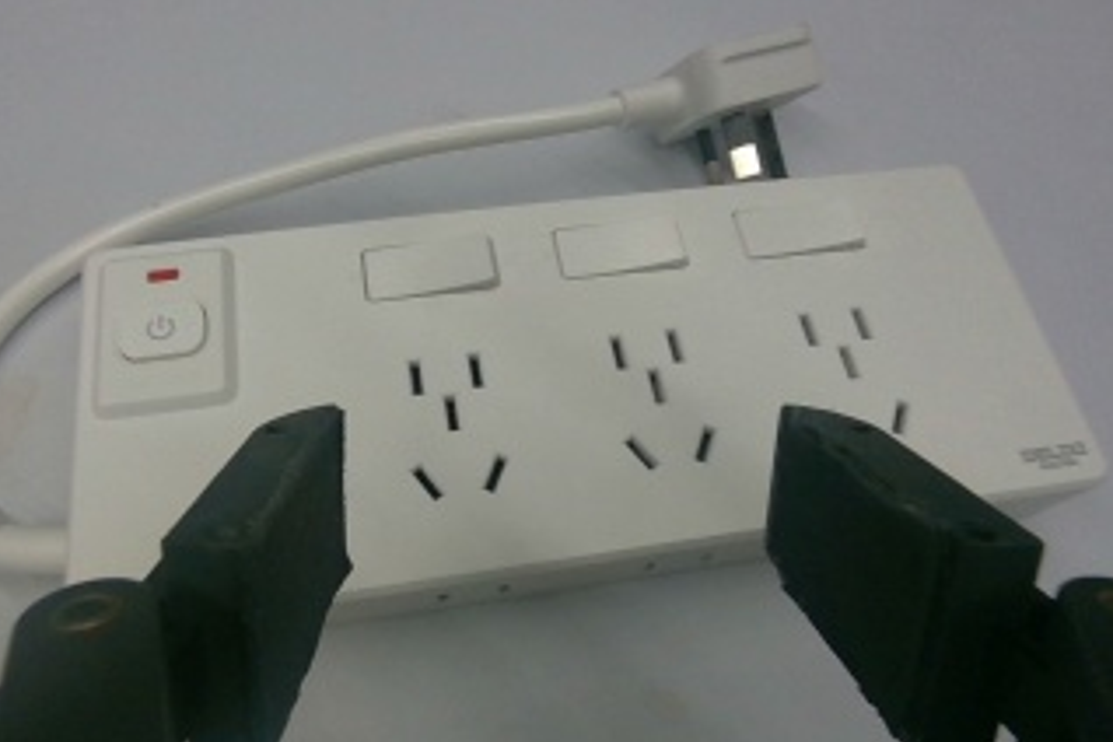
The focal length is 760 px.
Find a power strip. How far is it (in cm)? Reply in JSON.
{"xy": [558, 351], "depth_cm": 16.5}
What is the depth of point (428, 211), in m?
0.209
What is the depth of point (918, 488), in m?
0.077
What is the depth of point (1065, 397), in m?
0.165
